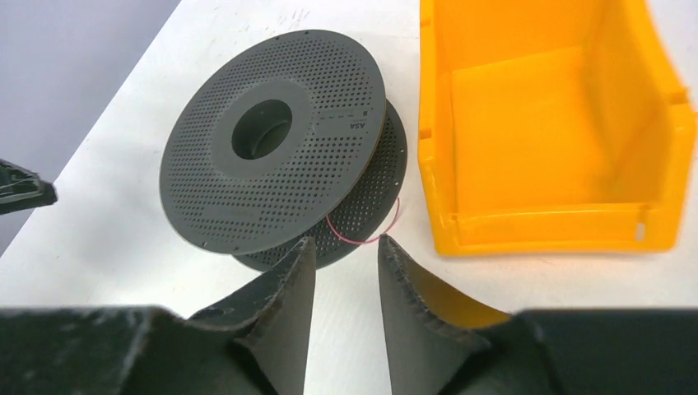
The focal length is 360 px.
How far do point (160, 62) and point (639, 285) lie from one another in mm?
587

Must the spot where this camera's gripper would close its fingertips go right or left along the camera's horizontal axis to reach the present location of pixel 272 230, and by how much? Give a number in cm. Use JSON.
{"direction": "left", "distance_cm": 4.8}

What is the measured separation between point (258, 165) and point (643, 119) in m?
0.231

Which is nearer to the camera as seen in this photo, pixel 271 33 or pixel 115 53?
pixel 271 33

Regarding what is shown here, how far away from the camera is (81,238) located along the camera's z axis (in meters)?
0.412

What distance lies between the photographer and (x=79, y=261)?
39.7cm

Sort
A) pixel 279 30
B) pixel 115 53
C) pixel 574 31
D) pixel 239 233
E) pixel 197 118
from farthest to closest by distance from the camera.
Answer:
pixel 115 53 > pixel 279 30 > pixel 197 118 > pixel 574 31 > pixel 239 233

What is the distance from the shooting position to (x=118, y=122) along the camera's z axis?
19.11 inches

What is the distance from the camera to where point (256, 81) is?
29.4 centimetres

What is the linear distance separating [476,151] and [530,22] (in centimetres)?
10.5

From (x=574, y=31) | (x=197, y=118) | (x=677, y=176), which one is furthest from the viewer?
(x=197, y=118)

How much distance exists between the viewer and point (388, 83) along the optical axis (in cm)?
33.0

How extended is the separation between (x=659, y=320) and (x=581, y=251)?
217 millimetres

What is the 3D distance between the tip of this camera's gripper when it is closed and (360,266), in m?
0.123

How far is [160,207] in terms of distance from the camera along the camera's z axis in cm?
38.0

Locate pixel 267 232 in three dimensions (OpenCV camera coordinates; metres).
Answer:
(-0.053, 0.020, 0.230)

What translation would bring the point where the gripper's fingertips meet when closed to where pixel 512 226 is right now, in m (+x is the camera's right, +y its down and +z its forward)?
(0.098, -0.002, 0.060)

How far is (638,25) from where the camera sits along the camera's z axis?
0.599 feet

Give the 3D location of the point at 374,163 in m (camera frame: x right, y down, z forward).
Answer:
(0.021, -0.031, 0.295)

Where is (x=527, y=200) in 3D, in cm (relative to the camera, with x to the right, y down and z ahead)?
(12.0, 0.0, 23.9)

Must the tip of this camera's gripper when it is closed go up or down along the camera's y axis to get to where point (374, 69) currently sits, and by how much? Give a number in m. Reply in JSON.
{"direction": "up", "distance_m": 0.111}

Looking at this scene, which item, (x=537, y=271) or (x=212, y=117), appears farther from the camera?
(x=212, y=117)

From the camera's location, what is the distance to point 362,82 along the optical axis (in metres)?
0.250

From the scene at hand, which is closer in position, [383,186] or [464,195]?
[464,195]

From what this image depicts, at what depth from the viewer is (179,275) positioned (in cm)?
33.2

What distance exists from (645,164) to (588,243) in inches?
1.98

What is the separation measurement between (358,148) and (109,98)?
539 mm
